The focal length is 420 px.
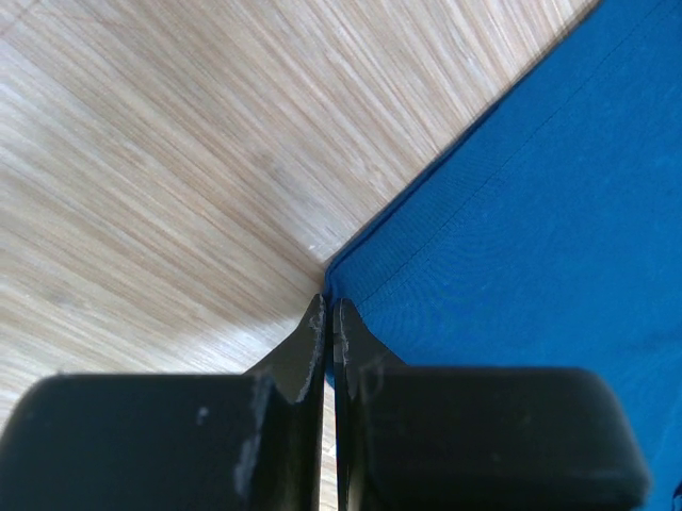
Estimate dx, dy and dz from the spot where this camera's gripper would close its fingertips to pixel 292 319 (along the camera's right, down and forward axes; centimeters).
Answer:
(-1.4, 0.4, 0.2)

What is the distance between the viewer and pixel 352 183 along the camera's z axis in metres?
0.14

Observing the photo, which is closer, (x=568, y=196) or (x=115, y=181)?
(x=115, y=181)

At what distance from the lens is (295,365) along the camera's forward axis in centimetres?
8.7

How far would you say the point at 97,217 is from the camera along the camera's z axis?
115 millimetres

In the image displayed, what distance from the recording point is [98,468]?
3.0 centimetres

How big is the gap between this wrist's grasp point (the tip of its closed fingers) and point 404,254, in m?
0.04

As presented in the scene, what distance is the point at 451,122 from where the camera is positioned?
0.14 metres

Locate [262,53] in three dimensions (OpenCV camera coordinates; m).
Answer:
(-0.022, -0.057, 0.116)

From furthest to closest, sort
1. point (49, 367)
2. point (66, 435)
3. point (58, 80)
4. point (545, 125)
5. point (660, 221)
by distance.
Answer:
point (660, 221)
point (545, 125)
point (49, 367)
point (58, 80)
point (66, 435)

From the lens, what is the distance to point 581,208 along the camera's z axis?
7.26 inches

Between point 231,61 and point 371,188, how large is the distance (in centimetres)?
5.8

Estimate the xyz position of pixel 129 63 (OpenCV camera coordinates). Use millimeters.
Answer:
(-54, -49, 105)

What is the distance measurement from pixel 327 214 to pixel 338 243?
0.01m

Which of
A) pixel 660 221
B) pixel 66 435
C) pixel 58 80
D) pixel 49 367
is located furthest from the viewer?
pixel 660 221

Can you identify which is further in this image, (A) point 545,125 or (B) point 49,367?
(A) point 545,125

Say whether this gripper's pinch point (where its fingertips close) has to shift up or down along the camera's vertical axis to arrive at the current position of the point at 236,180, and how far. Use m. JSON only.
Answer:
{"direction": "up", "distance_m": 0.042}

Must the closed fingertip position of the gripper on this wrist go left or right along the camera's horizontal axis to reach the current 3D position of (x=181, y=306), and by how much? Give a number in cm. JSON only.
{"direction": "left", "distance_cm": 4.8}

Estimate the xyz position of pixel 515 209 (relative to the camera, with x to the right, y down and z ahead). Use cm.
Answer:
(7.1, -2.0, 17.1)

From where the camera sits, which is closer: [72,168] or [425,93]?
[72,168]

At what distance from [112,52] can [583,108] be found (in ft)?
0.54

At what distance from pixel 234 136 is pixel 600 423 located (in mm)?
113

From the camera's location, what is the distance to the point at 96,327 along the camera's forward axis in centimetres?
12.6

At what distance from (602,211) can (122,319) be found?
201 millimetres

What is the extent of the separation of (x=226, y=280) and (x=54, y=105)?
66mm

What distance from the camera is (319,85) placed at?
0.12m

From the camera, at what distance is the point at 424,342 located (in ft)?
0.59
